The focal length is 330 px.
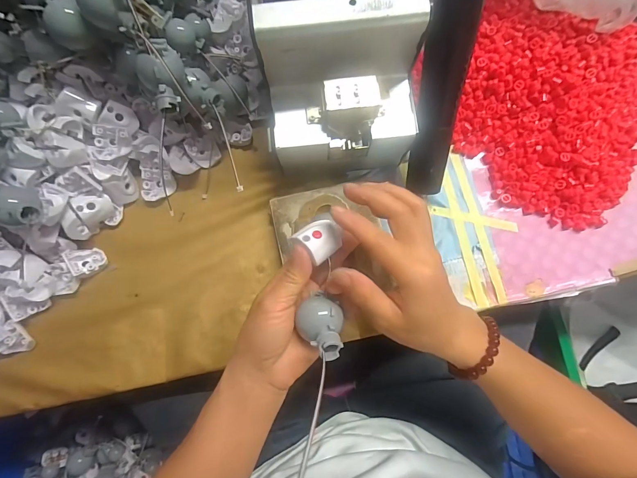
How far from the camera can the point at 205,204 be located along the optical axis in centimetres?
35.4

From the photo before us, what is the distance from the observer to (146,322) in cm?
33.4

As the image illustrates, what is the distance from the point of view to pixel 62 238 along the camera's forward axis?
0.329m

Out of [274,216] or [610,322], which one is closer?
[274,216]

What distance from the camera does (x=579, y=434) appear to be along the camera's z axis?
25.0 cm

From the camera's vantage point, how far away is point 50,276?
0.327 m

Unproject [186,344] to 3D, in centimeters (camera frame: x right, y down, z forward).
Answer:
(-13.4, 10.6, 33.2)

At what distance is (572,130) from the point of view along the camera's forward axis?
33.8 centimetres

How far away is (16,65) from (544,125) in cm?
50.4

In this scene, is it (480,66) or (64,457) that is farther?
(64,457)

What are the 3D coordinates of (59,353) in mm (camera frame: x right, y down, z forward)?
(-261, 115, 332)

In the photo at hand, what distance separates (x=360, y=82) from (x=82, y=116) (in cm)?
25.7

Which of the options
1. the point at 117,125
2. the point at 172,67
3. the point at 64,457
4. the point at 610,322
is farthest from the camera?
the point at 610,322

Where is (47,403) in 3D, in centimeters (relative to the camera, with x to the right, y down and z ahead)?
(-27.0, 16.4, 32.8)

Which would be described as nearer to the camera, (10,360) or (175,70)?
(175,70)

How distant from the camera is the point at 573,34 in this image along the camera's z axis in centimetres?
35.4

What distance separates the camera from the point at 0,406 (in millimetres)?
328

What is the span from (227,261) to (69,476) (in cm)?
51.5

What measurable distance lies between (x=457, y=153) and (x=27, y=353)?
0.495 metres

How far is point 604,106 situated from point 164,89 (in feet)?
1.420

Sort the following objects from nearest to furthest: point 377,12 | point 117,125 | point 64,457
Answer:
point 377,12, point 117,125, point 64,457

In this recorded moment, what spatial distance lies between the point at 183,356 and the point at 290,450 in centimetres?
16.1

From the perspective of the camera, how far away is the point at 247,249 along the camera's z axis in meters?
0.343
